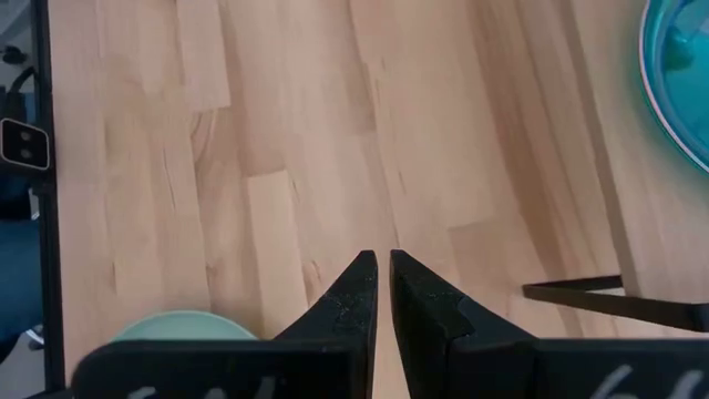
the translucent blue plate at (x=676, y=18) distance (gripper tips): 20.9 cm.
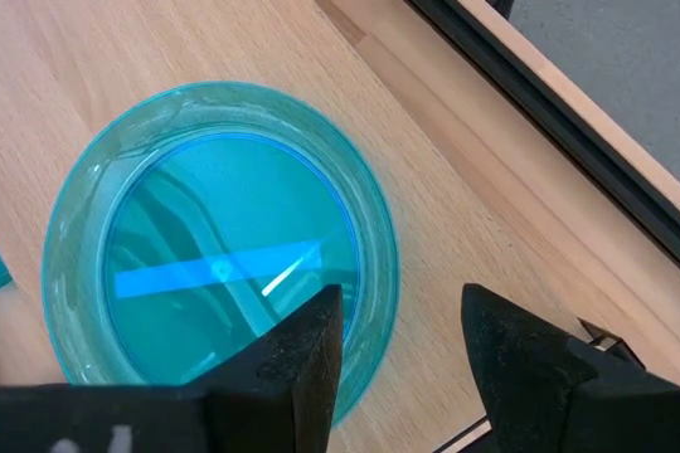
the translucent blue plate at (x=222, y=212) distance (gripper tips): 10.6 cm.
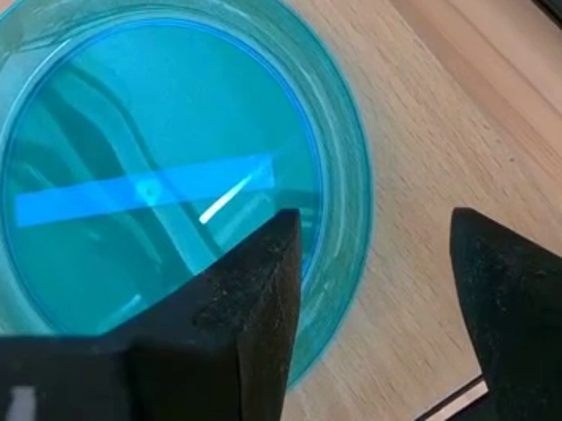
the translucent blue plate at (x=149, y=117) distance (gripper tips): 10.6 cm.
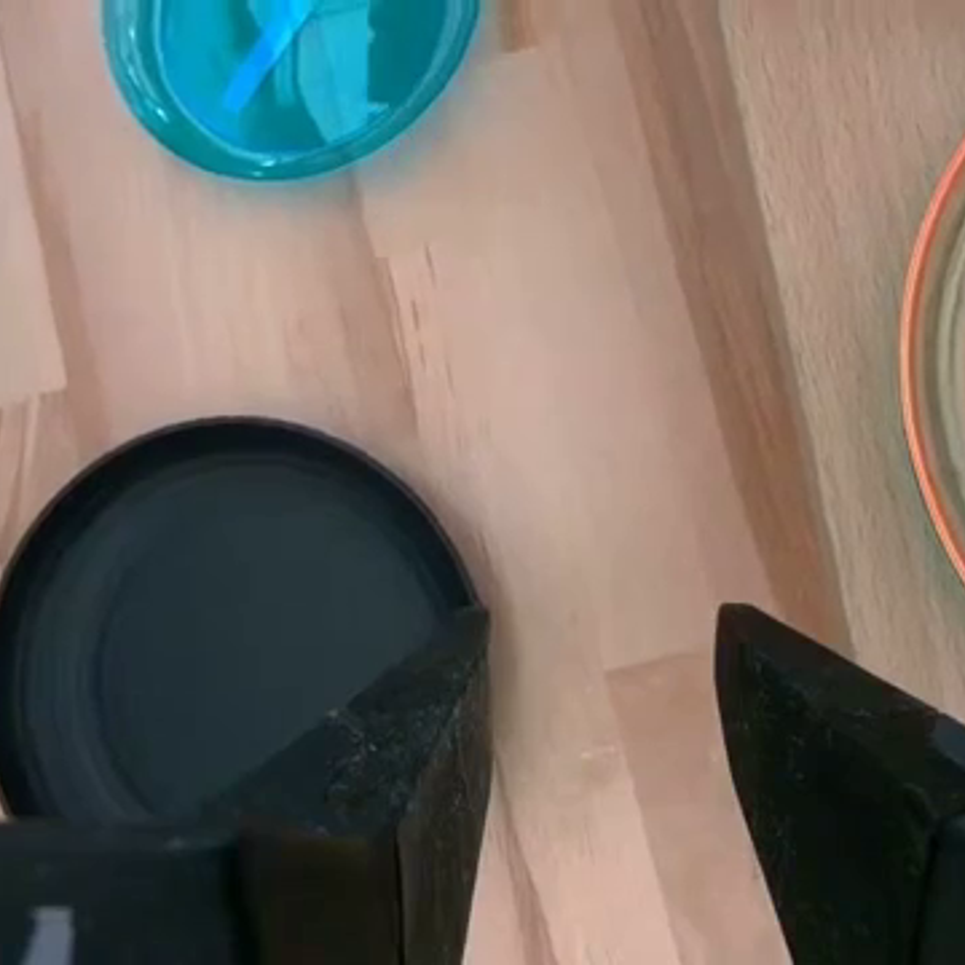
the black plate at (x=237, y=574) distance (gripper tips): 25.9 cm.
